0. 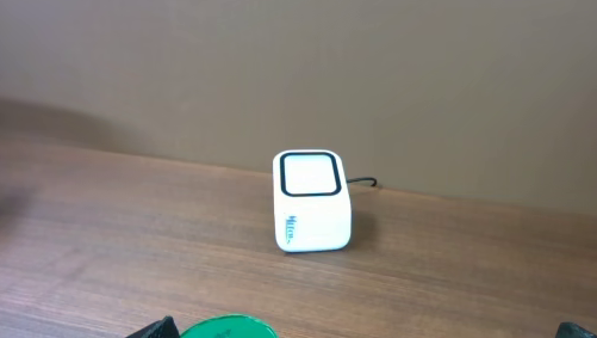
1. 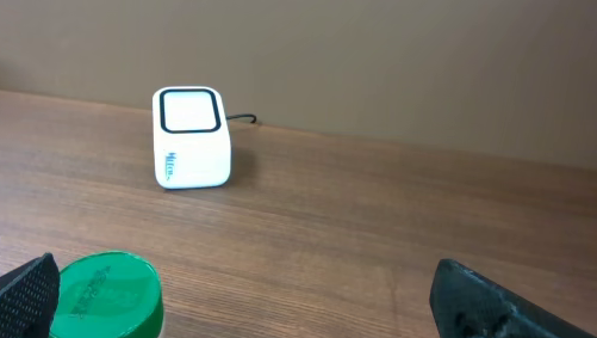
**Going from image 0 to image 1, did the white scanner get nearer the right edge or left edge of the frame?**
Left edge.

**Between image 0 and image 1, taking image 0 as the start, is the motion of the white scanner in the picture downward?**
No.

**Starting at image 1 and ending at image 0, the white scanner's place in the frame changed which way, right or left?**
Right.

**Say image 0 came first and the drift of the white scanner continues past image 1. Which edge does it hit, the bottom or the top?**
The top.

